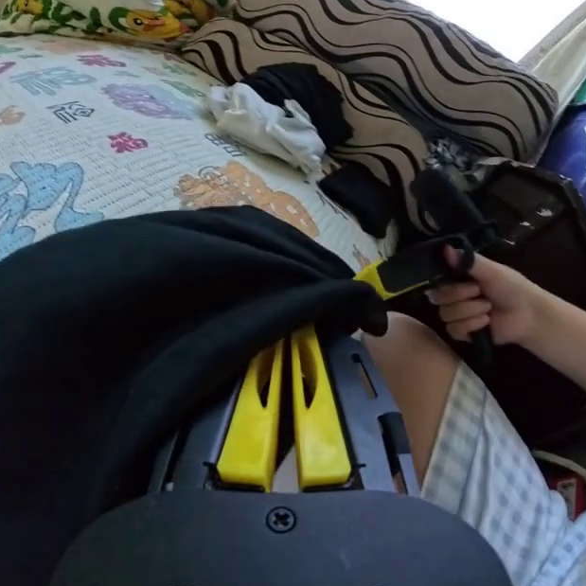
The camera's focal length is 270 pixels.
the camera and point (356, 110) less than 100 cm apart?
yes
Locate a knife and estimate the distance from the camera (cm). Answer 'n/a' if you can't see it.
n/a
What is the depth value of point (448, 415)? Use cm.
23.8
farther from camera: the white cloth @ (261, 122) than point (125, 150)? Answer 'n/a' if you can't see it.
yes
